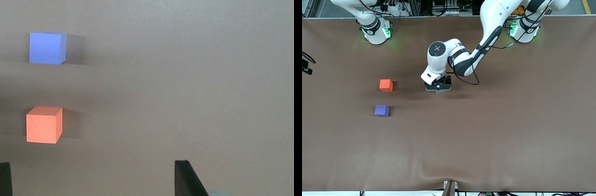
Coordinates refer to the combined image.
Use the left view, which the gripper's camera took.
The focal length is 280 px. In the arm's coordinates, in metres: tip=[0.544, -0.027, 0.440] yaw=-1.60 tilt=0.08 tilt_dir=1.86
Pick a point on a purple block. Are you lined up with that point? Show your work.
Purple block: at (47, 48)
Going straight down, the gripper lands at: (120, 63)
Offset right in the picture ≈ -0.140 m
Offset up in the picture ≈ 0.039 m
Picture right, in the arm's axes = (cos(yaw), sin(yaw)) = (cos(-1.60), sin(-1.60)) = (-0.029, -1.000)
Picture up, in the arm's axes = (-sin(yaw), cos(yaw)) = (1.000, -0.029)
Move = offset right × picture right + offset up × picture up = -0.140 × (-0.029, -1.000) + 0.039 × (1.000, -0.029) = (0.043, 0.139) m
New position = tip + move = (0.544, -0.027) + (0.043, 0.139) = (0.587, 0.112) m
Length of the move = √(0.043² + 0.139²) = 0.145 m
Lined up (within 0.02 m)? 0.145 ≥ 0.02, so no
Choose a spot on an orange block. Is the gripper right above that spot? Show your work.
Orange block: at (43, 124)
Going straight down, the gripper lands at: (120, 63)
Offset right in the picture ≈ -0.158 m
Offset up in the picture ≈ -0.118 m
Picture right, in the arm's axes = (cos(yaw), sin(yaw)) = (cos(-1.60), sin(-1.60)) = (-0.029, -1.000)
Picture up, in the arm's axes = (-sin(yaw), cos(yaw)) = (1.000, -0.029)
Move = offset right × picture right + offset up × picture up = -0.158 × (-0.029, -1.000) + (-0.118) × (1.000, -0.029) = (-0.113, 0.161) m
New position = tip + move = (0.544, -0.027) + (-0.113, 0.161) = (0.431, 0.134) m
Length of the move = √((-0.113)² + 0.161²) = 0.197 m
Lined up (within 0.02 m)? 0.197 ≥ 0.02, so no
